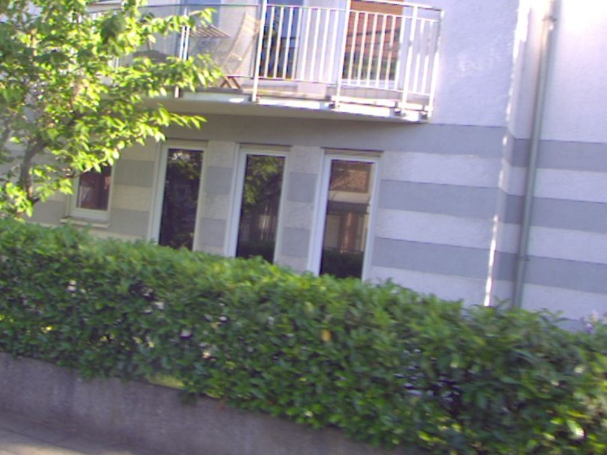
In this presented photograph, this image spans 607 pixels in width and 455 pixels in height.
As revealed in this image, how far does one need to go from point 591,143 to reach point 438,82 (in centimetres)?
174

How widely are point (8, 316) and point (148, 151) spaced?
4.76 meters

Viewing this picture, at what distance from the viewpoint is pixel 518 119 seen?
29.8 ft

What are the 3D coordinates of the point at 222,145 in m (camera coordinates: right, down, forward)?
(-0.98, -0.94, 9.52)

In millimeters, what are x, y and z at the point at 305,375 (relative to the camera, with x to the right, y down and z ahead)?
(-1, 813, 4604)

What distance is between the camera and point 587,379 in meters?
4.13

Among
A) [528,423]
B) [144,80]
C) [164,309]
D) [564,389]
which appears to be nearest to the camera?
[564,389]

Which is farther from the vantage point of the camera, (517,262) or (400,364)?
(517,262)

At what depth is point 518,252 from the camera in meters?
9.09

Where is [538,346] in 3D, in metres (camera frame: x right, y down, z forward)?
(1.22, 0.61, 4.42)

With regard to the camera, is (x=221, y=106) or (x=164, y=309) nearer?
(x=164, y=309)

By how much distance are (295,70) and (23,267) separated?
4549mm

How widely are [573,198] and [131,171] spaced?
200 inches

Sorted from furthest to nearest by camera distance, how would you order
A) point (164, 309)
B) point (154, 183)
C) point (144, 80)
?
point (154, 183) → point (144, 80) → point (164, 309)

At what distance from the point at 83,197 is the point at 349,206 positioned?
138 inches

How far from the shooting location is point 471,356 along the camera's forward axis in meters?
4.36

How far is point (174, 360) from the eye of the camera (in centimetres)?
487

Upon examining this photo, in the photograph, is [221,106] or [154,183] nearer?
[221,106]

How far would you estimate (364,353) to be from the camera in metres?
4.52

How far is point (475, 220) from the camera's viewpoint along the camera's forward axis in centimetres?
853

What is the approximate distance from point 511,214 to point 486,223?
78 centimetres

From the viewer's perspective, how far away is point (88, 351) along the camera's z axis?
5.07 meters

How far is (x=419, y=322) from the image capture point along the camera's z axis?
16.1ft
